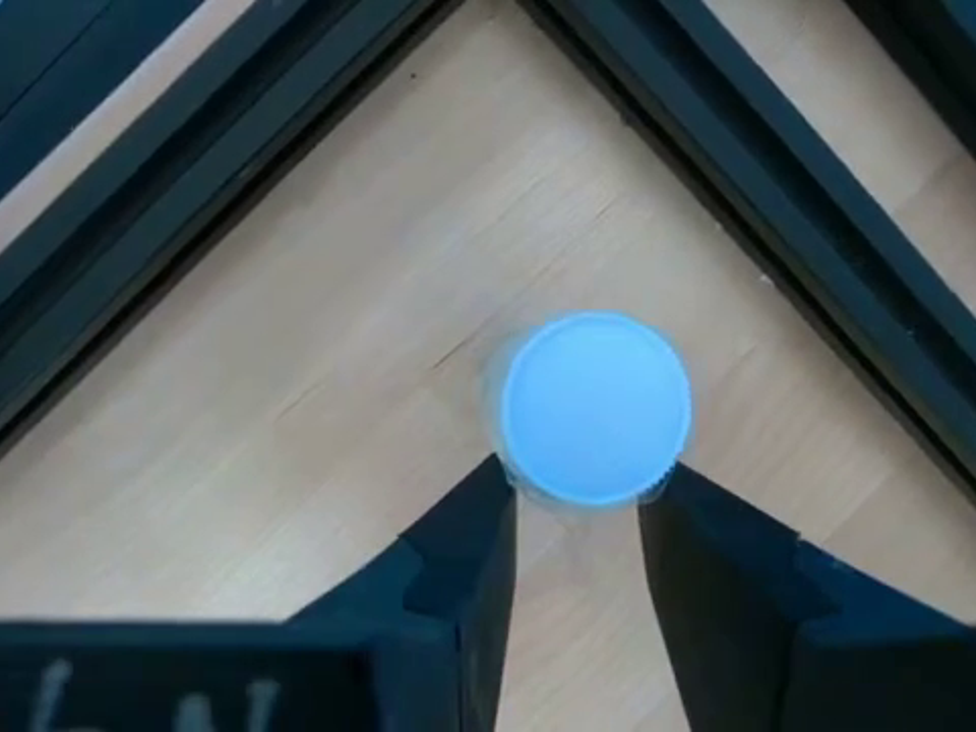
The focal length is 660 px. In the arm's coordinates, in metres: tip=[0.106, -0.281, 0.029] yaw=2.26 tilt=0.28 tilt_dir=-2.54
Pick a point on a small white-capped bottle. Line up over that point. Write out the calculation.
Small white-capped bottle: at (594, 407)
Spot straight below the gripper: (592, 477)
Offset right in the picture ≈ -0.003 m
Offset up in the picture ≈ 0.015 m
Picture right, in the arm's axes = (cos(yaw), sin(yaw)) = (cos(2.26), sin(2.26)) = (-0.636, 0.772)
Picture up, in the arm's axes = (-sin(yaw), cos(yaw)) = (-0.772, -0.636)
Move = offset right · picture right + offset up · picture up = -0.003 · (-0.636, 0.772) + 0.015 · (-0.772, -0.636) = (-0.010, -0.012) m
New position = tip + move = (0.106, -0.281) + (-0.010, -0.012) = (0.096, -0.293) m
Length of the move = √((-0.010)² + (-0.012)²) = 0.016 m
Lined up before moving (within 0.02 m)? 0.016 < 0.02, so yes
